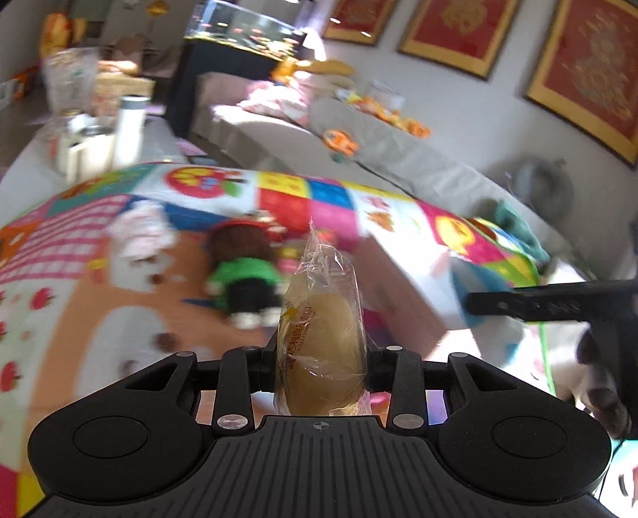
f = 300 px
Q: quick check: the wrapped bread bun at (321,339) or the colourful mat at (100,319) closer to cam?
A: Should be the wrapped bread bun.
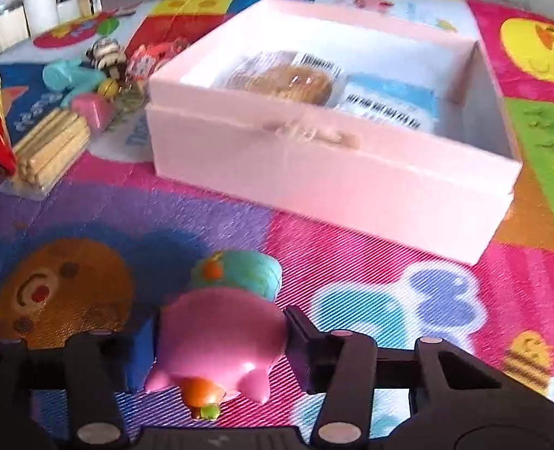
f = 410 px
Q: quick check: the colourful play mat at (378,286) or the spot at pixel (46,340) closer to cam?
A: Should be the spot at pixel (46,340).
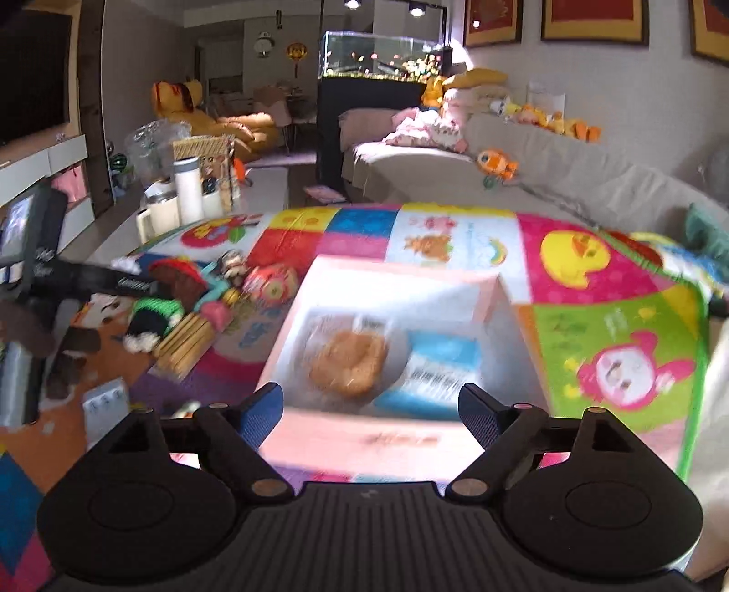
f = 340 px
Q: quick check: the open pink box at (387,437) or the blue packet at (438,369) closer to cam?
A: Should be the open pink box.
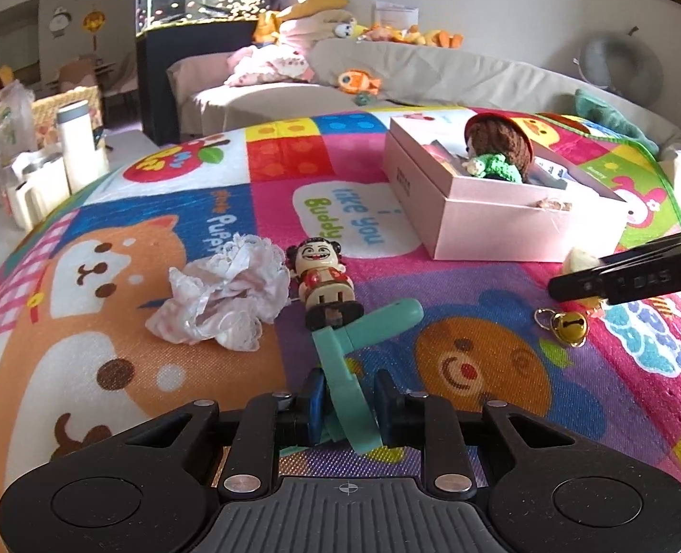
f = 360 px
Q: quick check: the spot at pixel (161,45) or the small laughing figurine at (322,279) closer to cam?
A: Should be the small laughing figurine at (322,279).
